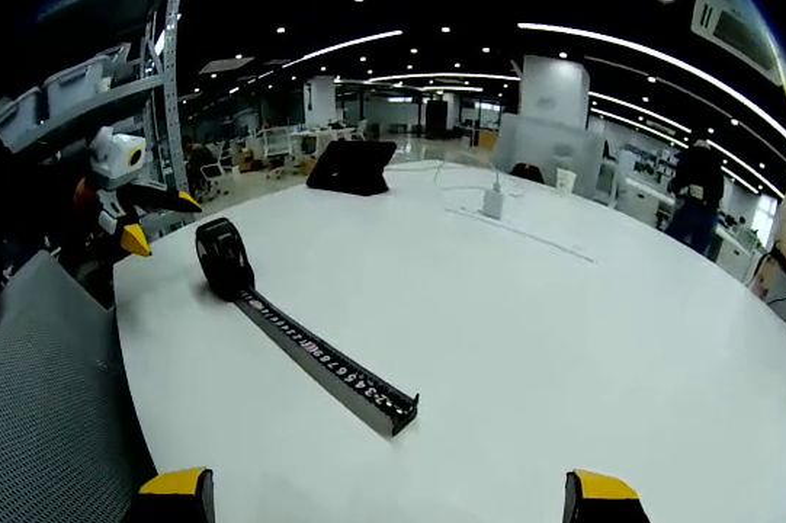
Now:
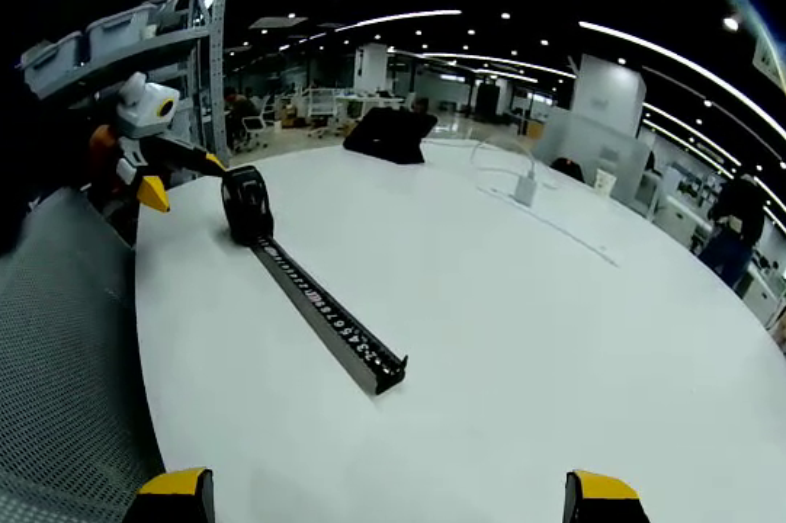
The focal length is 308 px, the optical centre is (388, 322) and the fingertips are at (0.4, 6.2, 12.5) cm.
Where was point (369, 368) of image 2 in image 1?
[382, 411]
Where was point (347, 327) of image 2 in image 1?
[351, 373]
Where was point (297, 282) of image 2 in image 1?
[289, 334]
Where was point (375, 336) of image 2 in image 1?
[381, 378]
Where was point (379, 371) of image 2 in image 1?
[393, 412]
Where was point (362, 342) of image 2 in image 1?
[369, 386]
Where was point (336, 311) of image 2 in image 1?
[336, 359]
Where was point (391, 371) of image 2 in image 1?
[404, 411]
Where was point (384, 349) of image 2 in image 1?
[392, 390]
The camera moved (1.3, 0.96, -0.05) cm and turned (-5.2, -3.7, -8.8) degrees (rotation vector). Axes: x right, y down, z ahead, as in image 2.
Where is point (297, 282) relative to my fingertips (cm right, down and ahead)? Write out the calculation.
In image 1: (289, 334)
Lens distortion: small
Corrected for the turn = (289, 334) rotated by (5.2, 3.7, 8.8) degrees = (312, 293)
Parallax in x = 312 - 297 = 15 px
Pixels from centre = 312 - 388 = -76 px
Depth = (focal length * move right - pixels from centre * move ahead) / parallax = (308 * 1.3 - (-76) * (-0.05)) / 15 = (400.4 - 3.8) / 15 = 396.6 / 15 = 26.4 cm
Right of the camera: about -8.1 cm
Down from the camera: about -3.6 cm
Offset = (right, down, depth) - fingertips = (-8.1, -3.6, 26.4) - (0.4, 6.2, 12.5) = (-8.5, -9.8, 13.9) cm
Would closing now pinch that exact spot? no
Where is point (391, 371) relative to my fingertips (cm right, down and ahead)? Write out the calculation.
In image 1: (404, 411)
Lens distortion: small
Corrected for the turn = (404, 411) rotated by (5.2, 3.7, 8.8) degrees = (412, 385)
Parallax in x = 412 - 391 = 21 px
Pixels from centre = 412 - 388 = 24 px
Depth = (focal length * move right - pixels from centre * move ahead) / parallax = (308 * 1.3 - 24 * (-0.05)) / 21 = (400.4 - (-1.2)) / 21 = 401.6 / 21 = 19.1 cm
Right of the camera = (x - centre x) * depth / focal length = (391 - 388) * 19.1 / 308 = 0.2 cm
Down from the camera = (y - centre y) * depth / focal length = (371 - 322) * 19.1 / 308 = 3.0 cm
Offset = (right, down, depth) - fingertips = (0.2, 3.0, 19.1) - (0.4, 6.2, 12.5) = (-0.2, -3.2, 6.6) cm
Would closing now pinch that exact spot? no
